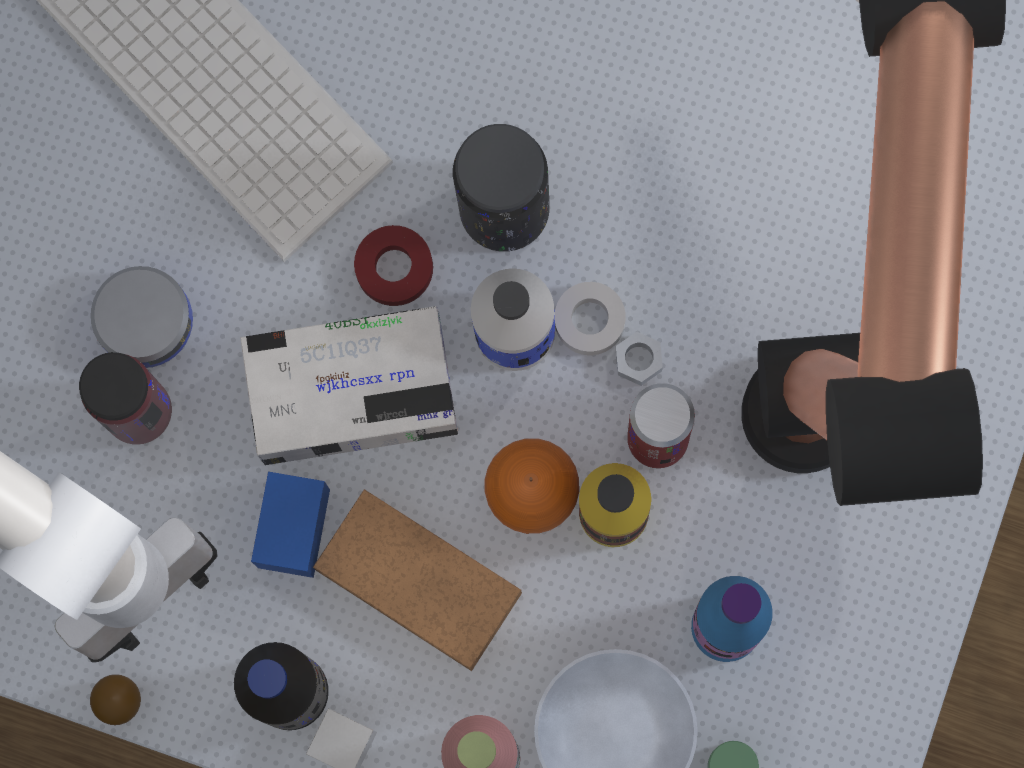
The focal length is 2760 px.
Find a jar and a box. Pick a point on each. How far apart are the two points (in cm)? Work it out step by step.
Jar: pixel (502, 187), depth ≈ 226.9 cm
Box: pixel (348, 385), depth ≈ 233.7 cm
Offset in the image plane ≈ 20.9 cm
Depth offset = 233.7 - 226.9 = 6.8 cm
Straight-line distance = sqrt(offset in the image plane^2 + depth offset^2) = sqrt(20.9^2 + 6.8^2) = 22.0 cm
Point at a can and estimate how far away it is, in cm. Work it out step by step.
Pixel: (660, 425)
Edge pixels: (629, 418), (690, 433)
Apparent size = sqrt((690 - 629)^2 + (433 - 418)^2) = 63 px
Physical size ≈ 5.1 cm
Depth = focal length * physical size / apparent size = 2760 * 5.1 / 63 = 223.4 cm
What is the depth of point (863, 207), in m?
2.42
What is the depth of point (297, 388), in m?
2.34
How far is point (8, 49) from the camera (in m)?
2.46
